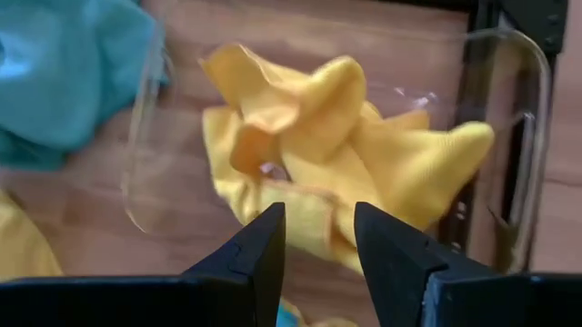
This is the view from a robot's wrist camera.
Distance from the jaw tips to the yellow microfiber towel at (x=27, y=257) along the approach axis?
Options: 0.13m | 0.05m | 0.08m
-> 0.13m
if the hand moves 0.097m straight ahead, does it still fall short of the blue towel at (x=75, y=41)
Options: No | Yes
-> Yes
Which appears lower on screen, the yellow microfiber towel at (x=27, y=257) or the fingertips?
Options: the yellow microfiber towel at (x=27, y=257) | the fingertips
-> the yellow microfiber towel at (x=27, y=257)
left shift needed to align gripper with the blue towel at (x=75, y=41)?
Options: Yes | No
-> Yes
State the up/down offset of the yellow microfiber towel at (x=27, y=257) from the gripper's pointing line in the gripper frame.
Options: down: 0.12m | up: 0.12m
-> down: 0.12m
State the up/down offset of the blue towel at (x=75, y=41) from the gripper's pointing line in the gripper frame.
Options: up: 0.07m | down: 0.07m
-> up: 0.07m
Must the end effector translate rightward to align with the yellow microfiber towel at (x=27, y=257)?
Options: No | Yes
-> No
